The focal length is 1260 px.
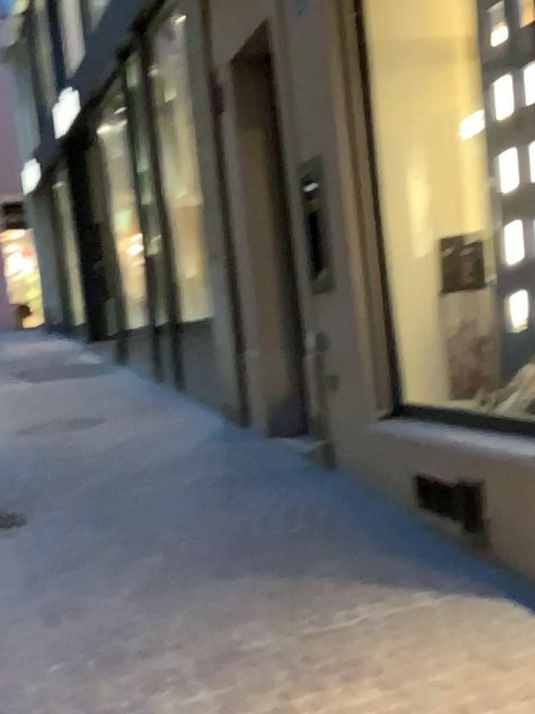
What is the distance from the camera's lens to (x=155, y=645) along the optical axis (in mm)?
4021

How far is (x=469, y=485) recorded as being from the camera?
4750mm

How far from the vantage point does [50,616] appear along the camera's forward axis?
4.45 metres

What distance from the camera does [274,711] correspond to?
3.39 meters

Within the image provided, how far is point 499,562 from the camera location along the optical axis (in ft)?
14.7
